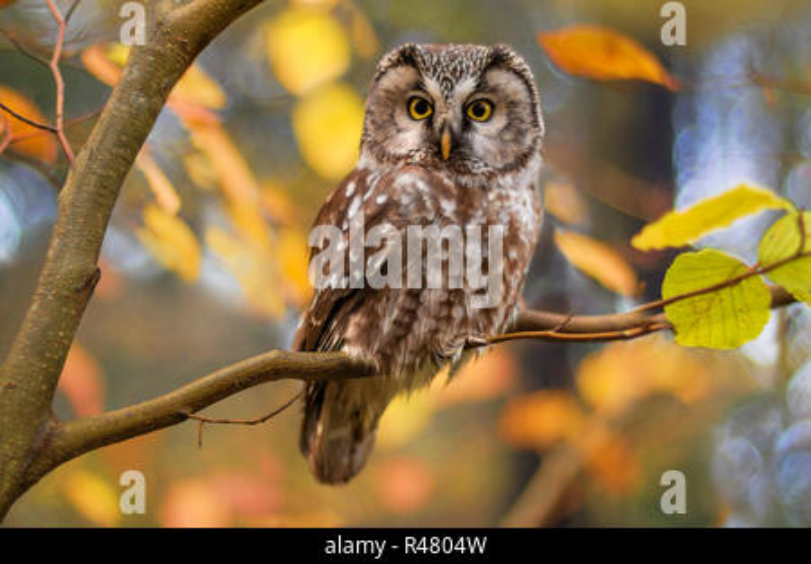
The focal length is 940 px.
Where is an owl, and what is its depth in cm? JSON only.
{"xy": [438, 195], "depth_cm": 47.7}
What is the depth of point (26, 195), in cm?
57.6
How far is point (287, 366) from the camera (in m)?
0.389
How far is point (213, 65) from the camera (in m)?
0.607
